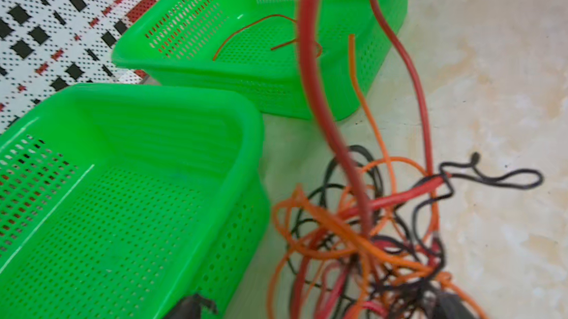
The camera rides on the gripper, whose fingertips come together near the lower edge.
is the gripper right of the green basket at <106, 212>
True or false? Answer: true
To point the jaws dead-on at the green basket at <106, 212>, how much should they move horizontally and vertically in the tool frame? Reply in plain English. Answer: It's 23.5 cm left and 18.2 cm down.
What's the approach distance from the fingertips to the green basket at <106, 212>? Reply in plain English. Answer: Roughly 24.6 cm ahead of the tips.
